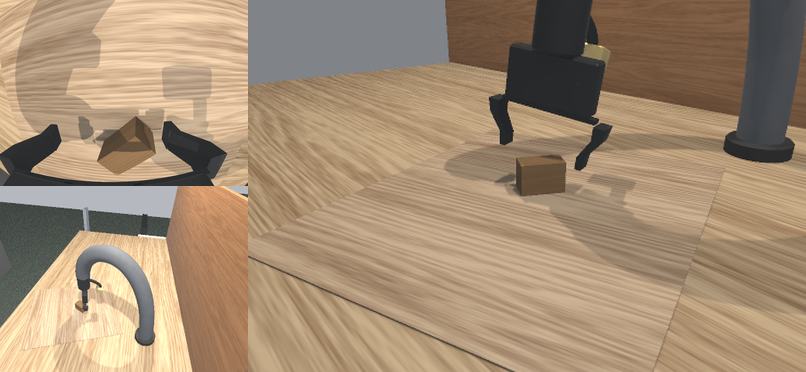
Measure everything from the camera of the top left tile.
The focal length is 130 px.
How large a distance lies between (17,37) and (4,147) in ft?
0.828

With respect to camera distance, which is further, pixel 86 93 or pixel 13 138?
pixel 13 138

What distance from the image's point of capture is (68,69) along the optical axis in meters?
0.132

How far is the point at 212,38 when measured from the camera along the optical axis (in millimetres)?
108

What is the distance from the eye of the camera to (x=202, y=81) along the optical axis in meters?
0.123

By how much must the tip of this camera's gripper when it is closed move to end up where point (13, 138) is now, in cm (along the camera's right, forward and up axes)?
(-20.0, 7.2, -5.3)

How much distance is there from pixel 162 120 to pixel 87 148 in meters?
0.103

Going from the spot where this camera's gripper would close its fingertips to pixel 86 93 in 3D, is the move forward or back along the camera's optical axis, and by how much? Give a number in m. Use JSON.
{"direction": "forward", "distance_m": 0.026}

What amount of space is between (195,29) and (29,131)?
10.13 inches

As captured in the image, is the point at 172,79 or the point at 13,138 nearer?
the point at 172,79

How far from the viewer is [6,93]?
0.151 m

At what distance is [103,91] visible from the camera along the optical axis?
5.35 inches

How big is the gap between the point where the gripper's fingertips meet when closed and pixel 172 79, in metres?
0.079

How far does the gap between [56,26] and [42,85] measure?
2.79 inches

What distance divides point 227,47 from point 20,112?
28.4cm

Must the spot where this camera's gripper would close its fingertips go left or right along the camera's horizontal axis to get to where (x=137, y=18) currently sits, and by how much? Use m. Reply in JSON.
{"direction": "right", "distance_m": 0.025}

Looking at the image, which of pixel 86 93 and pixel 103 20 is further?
pixel 86 93

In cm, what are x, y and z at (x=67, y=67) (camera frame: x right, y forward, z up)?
(-6.0, 13.1, 2.7)

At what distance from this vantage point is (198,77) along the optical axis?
0.122 m

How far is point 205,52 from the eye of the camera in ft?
0.373

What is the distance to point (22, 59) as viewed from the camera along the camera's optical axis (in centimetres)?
13.2

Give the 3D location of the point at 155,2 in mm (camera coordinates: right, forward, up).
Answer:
(30, 104, 85)

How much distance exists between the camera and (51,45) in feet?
0.410

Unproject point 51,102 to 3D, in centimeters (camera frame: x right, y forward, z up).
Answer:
(-8.8, 14.6, -1.1)

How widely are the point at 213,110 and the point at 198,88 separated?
0.120 feet
